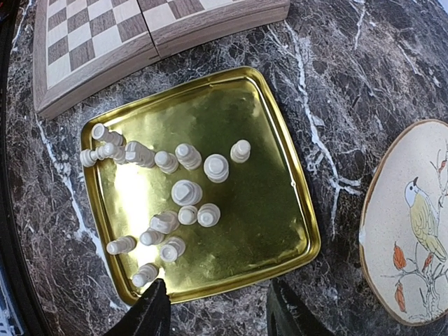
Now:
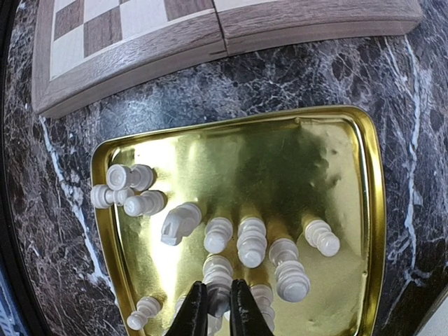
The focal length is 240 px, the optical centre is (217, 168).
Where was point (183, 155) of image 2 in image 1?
[141, 121]
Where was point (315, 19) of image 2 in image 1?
[208, 23]
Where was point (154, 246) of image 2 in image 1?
[123, 189]
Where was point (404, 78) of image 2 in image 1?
[286, 46]
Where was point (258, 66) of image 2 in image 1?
[180, 61]
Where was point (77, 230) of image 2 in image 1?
[66, 196]
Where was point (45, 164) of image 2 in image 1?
[41, 153]
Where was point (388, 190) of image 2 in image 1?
[288, 118]
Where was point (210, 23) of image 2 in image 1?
[146, 39]
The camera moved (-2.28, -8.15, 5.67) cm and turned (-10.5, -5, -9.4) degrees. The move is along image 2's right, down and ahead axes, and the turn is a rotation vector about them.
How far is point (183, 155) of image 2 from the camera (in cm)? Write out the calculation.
In image 1: (141, 121)
Lens distortion: small
Without the rotation = (141, 121) rotated by (10.5, 5, 9.4) degrees = (172, 64)
Shift in y = 64 - 155 = -91 px
Pixels from centre = 64 - 168 = -104 px
Depth = (focal length × move down - pixels from centre × move ahead) / shift = (240 × (-8.15) - (-104) × 5.67) / (-91) = (-1956 - (-589.68)) / (-91) = -1366.32 / (-91) = 15.0 cm
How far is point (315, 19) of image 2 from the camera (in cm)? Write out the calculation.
In image 1: (208, 23)
Lens distortion: too large to triangulate
Depth by eye ≈ 10.8 cm
